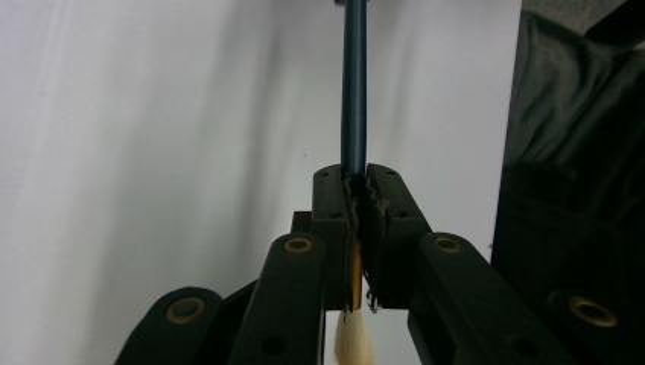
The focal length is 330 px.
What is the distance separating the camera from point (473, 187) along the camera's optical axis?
0.702 feet

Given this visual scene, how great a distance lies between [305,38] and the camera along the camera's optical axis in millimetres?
206

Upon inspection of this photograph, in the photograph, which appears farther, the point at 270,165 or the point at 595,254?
the point at 595,254

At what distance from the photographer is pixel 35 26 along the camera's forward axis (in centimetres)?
18.9

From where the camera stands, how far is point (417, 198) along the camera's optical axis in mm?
209

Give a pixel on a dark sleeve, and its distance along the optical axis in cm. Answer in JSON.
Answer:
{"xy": [578, 189], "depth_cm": 23.7}

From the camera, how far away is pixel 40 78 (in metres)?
0.19

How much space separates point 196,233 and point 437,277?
162 mm

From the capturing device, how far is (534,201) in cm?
24.0

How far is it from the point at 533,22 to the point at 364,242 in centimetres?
31.6

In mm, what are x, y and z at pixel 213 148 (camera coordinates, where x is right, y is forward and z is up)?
(-65, 196, 21)

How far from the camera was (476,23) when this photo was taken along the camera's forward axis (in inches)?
8.66

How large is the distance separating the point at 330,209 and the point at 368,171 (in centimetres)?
3.1

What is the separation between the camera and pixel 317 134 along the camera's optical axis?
8.03 inches

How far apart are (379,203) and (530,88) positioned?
258 millimetres

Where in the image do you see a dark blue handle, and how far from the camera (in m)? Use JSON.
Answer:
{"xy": [353, 92], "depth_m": 0.104}

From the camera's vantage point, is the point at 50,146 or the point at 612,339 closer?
the point at 612,339

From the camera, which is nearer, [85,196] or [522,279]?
[85,196]

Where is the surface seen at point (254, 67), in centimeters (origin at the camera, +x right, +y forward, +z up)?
(-4.2, 20.1, 7.1)
